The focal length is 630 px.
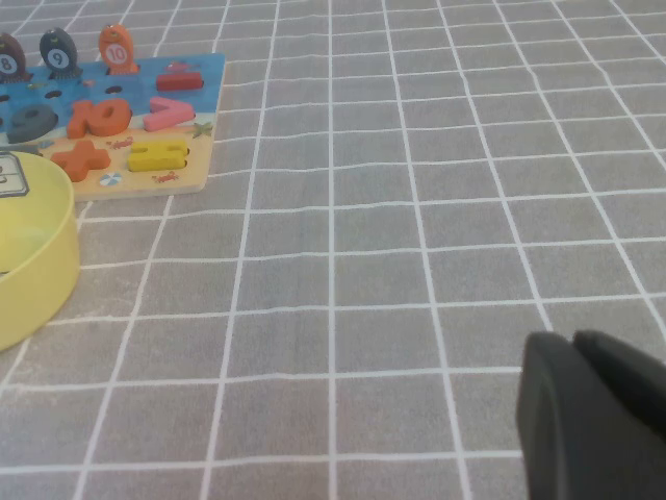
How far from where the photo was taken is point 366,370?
0.272 meters

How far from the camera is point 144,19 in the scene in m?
0.567

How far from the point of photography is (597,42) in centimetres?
47.8

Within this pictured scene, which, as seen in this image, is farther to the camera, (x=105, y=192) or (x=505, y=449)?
(x=105, y=192)

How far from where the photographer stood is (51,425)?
263 millimetres

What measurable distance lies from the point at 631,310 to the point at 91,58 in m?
0.440

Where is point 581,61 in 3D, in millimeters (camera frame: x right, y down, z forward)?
(184, -141, 456)

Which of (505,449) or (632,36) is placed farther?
(632,36)

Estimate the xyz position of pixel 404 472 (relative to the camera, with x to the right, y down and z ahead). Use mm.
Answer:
(30, 81, 237)

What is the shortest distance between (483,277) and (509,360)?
51 millimetres

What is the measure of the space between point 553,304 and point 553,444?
0.674 ft

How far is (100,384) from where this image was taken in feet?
0.907

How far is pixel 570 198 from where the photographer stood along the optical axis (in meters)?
0.347

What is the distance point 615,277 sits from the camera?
0.991 ft

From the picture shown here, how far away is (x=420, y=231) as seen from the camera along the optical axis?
33.5 centimetres

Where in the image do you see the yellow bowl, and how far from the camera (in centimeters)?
[36, 259], 27.4 centimeters

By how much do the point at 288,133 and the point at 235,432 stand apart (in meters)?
0.222
